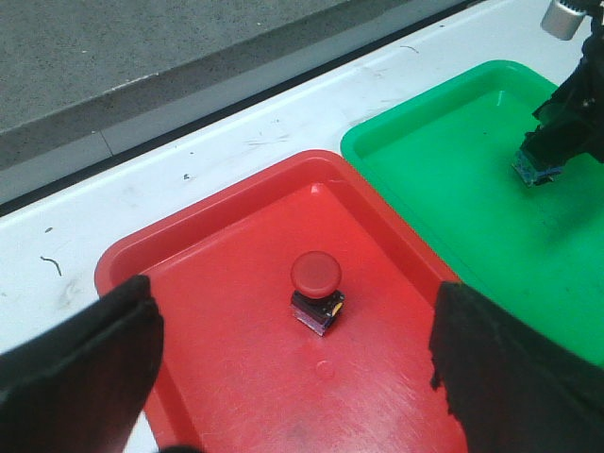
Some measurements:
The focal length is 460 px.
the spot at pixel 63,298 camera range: 424mm
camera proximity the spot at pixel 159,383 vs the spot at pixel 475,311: the spot at pixel 475,311
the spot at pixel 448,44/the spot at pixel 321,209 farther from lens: the spot at pixel 448,44
